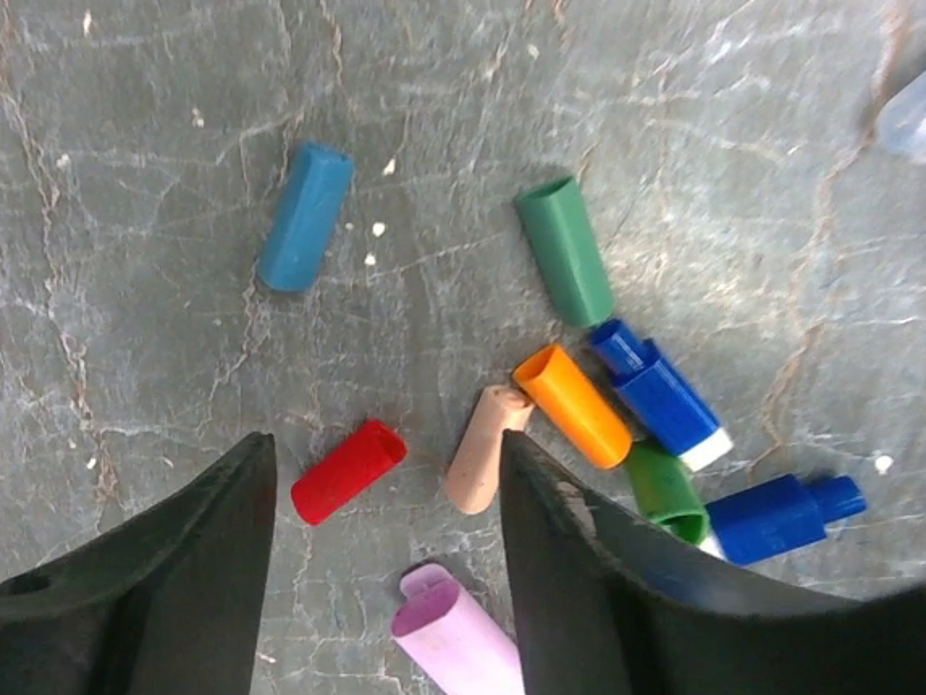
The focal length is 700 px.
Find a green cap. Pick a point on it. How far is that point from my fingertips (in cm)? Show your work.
Where the fingertips would meet: at (386, 447), depth ≈ 14.9 cm
Green cap: at (553, 212), depth ≈ 14.0 cm
Ahead = object depth - fingertip depth = 14.0 - 14.9 = -0.9 cm
Right of the fingertips ≈ 3.4 cm
Down from the fingertips ≈ -4.8 cm
Total distance = √(ahead² + right² + down²) = √((-0.9)² + 3.4² + (-4.8)²) = 6.0 cm
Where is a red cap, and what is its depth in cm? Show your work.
Position in the image: (362, 458)
Edge pixels: (300, 512), (393, 432)
Apparent size = √((393 - 300)² + (512 - 432)²) = 123 px
True size ≈ 3.1 cm
Distance = focal length · true size / apparent size = 700 · 3.1 / 123 = 17.6 cm
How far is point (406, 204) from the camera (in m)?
0.152
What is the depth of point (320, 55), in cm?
14.1
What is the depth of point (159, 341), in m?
0.171
